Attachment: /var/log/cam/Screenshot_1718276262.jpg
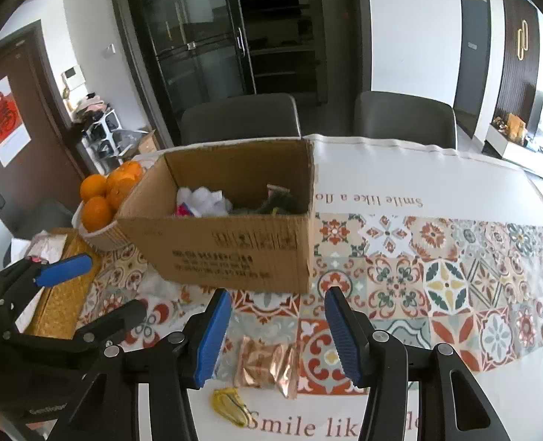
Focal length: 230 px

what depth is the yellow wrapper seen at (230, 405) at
The distance from the camera to the yellow wrapper seen at (230, 405) is 20 centimeters.

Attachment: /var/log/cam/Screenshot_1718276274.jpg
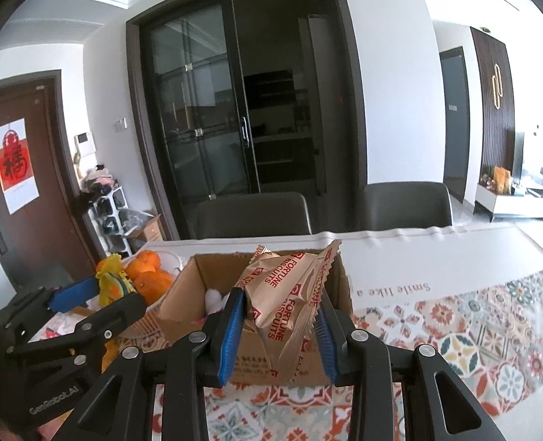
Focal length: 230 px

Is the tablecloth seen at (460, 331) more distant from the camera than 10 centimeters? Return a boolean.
True

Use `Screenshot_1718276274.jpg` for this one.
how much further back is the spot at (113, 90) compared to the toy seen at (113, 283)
The range offset of the spot at (113, 90) beyond the toy seen at (113, 283) is 114 centimeters.

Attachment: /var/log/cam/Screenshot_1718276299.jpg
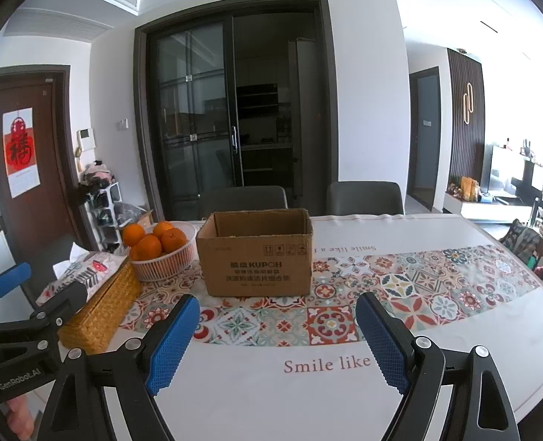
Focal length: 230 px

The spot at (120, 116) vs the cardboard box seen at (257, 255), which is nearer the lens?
Looking at the spot at (120, 116) and the cardboard box seen at (257, 255), what sits nearer the lens is the cardboard box seen at (257, 255).

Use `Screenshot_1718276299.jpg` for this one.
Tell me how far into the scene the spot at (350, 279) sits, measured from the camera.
The distance from the camera to the spot at (350, 279) is 52 centimeters.

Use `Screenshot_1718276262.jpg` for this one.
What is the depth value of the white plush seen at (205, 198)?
Relative to the camera, the white plush seen at (205, 198) sits at a depth of 33 centimeters.

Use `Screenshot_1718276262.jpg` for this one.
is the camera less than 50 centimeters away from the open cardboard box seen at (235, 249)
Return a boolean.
True

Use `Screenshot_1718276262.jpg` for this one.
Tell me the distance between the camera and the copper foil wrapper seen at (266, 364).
The camera is separated from the copper foil wrapper seen at (266, 364) by 21 centimeters.

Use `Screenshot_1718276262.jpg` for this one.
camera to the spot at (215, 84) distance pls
The distance from the camera to the spot at (215, 84) is 135 centimeters.

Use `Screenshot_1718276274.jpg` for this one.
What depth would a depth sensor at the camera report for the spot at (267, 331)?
The camera sees the spot at (267, 331) at a depth of 10 centimeters.

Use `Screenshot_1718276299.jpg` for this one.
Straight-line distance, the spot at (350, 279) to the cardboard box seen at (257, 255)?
The straight-line distance between the spot at (350, 279) and the cardboard box seen at (257, 255) is 25 centimeters.

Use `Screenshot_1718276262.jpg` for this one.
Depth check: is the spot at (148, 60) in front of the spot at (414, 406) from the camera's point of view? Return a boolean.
False

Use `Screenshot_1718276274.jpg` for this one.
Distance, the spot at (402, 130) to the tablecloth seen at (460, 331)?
The Euclidean distance from the spot at (402, 130) to the tablecloth seen at (460, 331) measures 129 centimeters.

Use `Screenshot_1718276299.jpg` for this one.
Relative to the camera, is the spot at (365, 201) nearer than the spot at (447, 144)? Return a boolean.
True

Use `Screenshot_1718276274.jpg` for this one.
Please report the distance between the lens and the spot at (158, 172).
The depth at the spot at (158, 172) is 162 centimeters.

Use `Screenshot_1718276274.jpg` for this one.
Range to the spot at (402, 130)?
The estimated depth of the spot at (402, 130) from the camera is 119 centimeters.

